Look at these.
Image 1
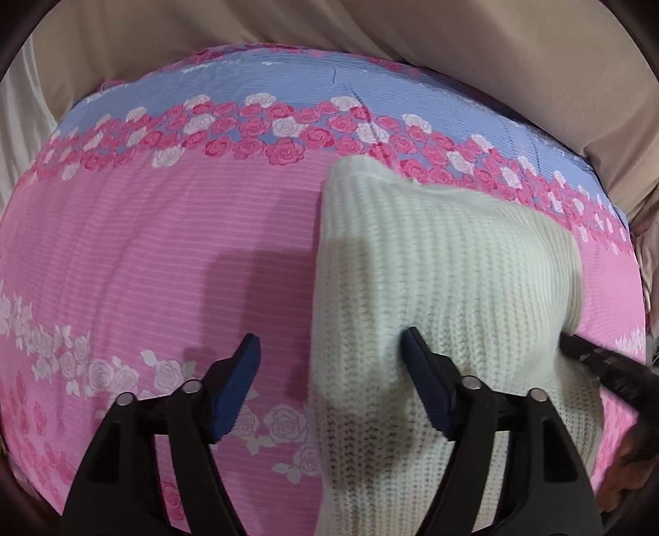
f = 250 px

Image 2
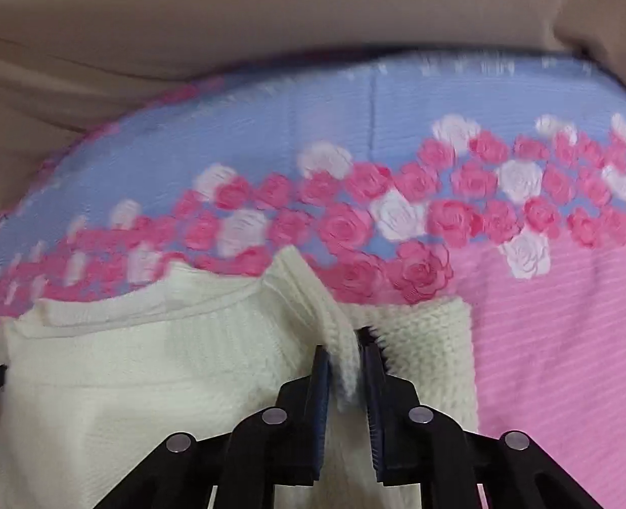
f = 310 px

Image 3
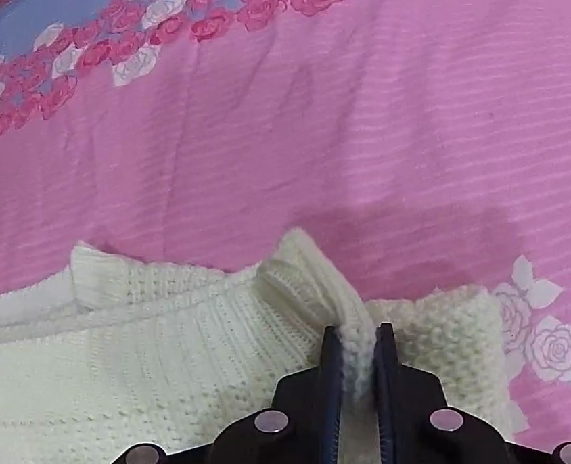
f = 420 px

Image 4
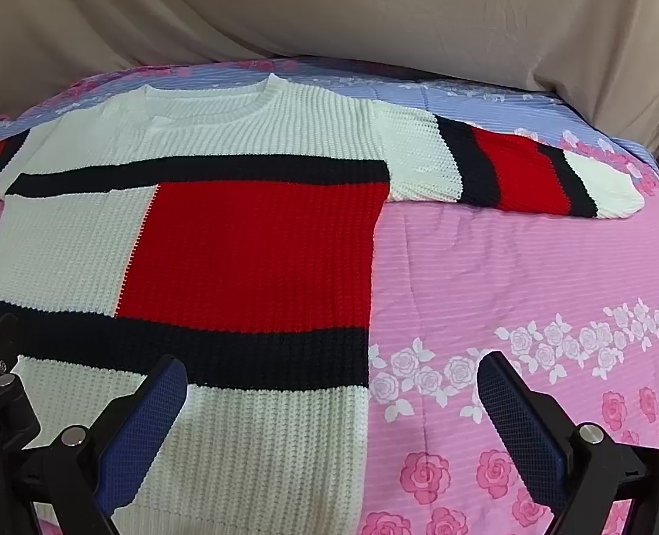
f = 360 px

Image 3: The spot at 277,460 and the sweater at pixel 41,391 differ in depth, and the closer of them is the spot at 277,460.
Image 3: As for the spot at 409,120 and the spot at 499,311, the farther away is the spot at 409,120.
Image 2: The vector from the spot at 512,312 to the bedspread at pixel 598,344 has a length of 6.8 centimetres.
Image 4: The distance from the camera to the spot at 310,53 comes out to 54.8 centimetres.
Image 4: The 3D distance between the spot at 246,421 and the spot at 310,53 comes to 56.9 centimetres.
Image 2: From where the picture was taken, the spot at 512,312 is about 15.3 centimetres away.
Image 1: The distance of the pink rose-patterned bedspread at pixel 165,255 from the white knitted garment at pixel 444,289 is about 18.6 centimetres.
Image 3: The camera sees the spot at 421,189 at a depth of 16.0 centimetres.
